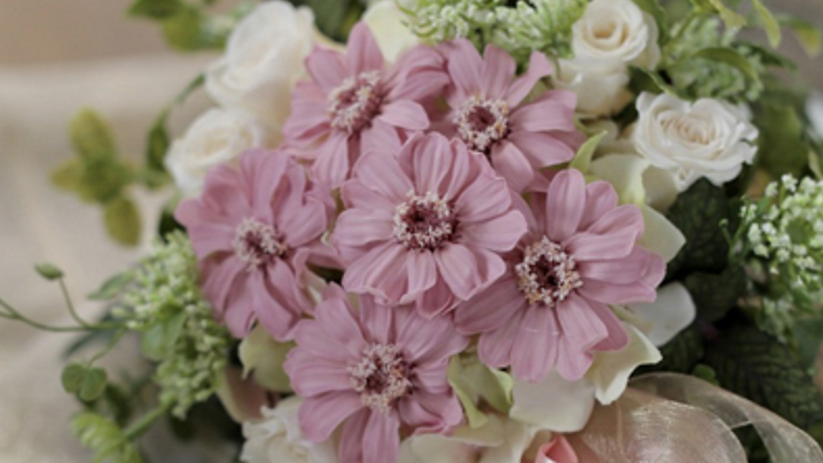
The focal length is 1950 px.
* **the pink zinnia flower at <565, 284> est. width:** 5.7 centimetres
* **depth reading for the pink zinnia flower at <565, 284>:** 56.1 centimetres
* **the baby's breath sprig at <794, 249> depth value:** 59.7 centimetres
